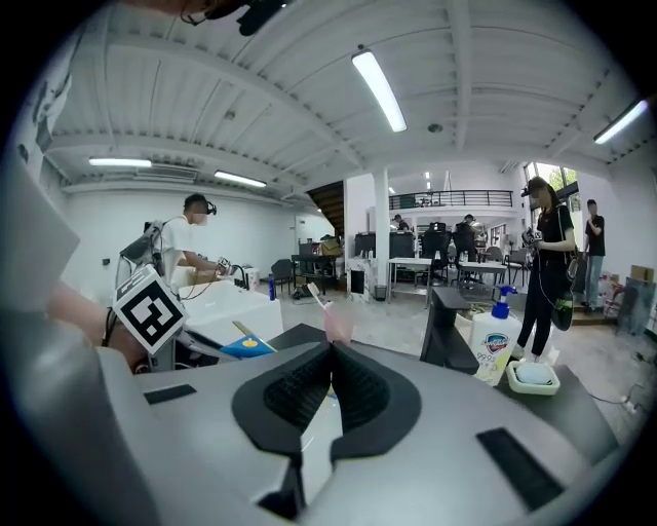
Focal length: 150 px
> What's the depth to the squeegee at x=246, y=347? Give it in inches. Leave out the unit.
9.3
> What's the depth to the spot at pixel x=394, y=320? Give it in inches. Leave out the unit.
87.3
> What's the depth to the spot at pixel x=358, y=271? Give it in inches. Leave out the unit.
117.7
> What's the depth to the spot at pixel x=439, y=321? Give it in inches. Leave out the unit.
9.7
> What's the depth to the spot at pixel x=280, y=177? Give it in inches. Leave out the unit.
137.0
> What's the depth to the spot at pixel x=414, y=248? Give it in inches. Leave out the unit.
120.1
